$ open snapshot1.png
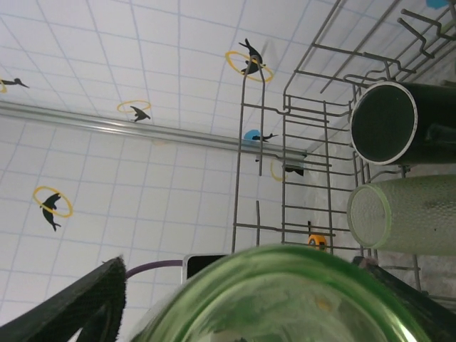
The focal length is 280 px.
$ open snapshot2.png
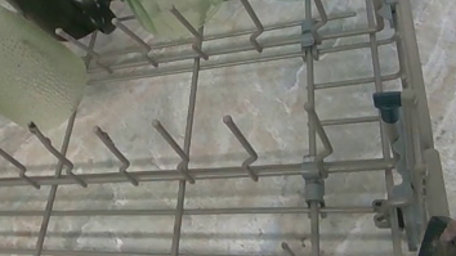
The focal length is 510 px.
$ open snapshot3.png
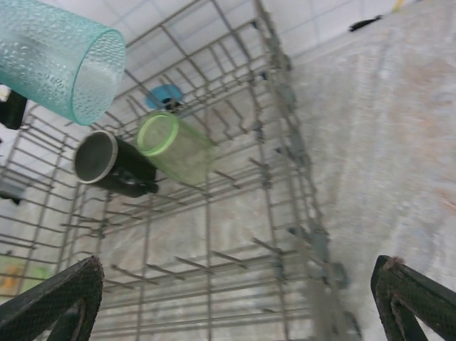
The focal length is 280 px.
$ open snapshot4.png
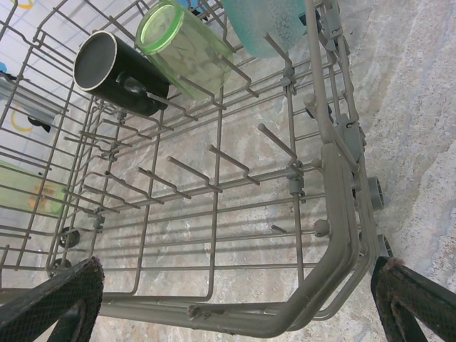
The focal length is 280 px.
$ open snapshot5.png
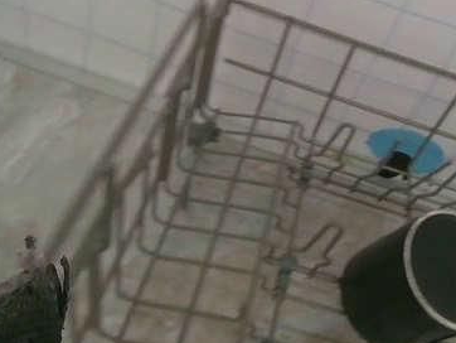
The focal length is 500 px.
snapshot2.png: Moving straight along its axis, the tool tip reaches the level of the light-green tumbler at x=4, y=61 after 25 centimetres.
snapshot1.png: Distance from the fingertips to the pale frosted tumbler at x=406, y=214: 19 centimetres.
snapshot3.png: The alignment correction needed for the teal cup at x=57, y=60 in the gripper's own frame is 11 centimetres left and 6 centimetres up.
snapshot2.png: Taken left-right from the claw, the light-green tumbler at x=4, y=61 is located 12 centimetres left.
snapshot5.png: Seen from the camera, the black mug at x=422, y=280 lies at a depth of 32 centimetres.
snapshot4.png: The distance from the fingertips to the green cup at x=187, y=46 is 27 centimetres.
